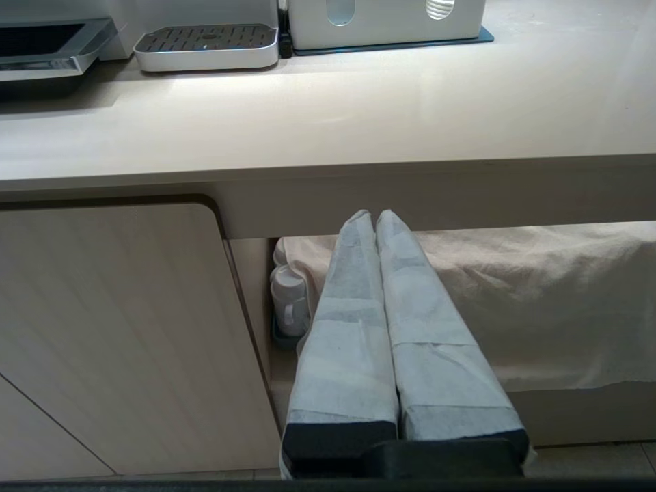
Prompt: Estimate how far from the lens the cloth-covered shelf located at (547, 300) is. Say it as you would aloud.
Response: thirty inches

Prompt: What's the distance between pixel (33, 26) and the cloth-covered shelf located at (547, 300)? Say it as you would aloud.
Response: thirty-four inches

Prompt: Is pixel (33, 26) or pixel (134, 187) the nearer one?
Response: pixel (134, 187)

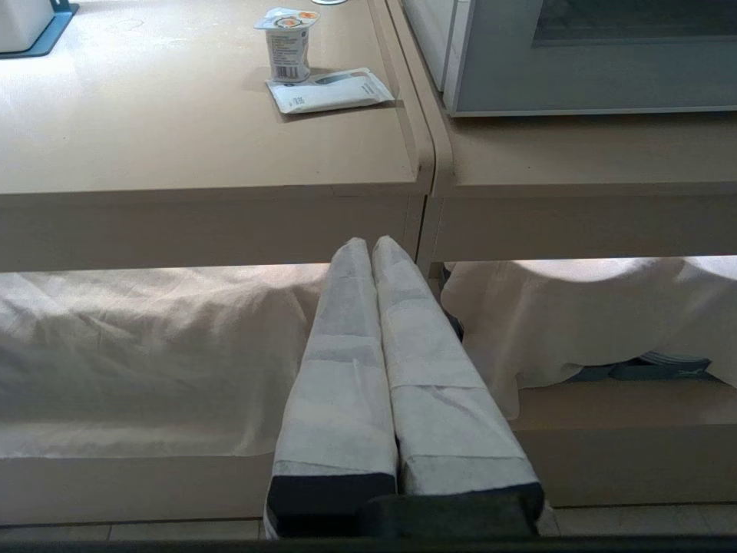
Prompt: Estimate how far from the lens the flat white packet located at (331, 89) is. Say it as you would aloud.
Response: twenty-one inches

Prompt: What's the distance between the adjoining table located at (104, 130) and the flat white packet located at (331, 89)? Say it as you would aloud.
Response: nine inches

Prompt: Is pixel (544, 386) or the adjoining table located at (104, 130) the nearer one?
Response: the adjoining table located at (104, 130)

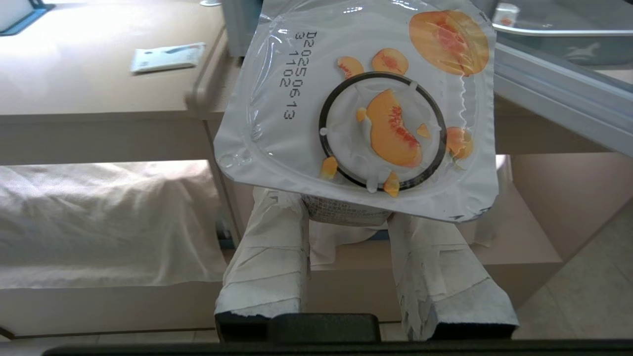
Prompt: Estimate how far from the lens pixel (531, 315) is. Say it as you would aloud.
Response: forty-four inches

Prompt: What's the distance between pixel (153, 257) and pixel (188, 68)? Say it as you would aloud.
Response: twenty inches

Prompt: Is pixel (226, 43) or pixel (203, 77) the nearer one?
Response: pixel (203, 77)

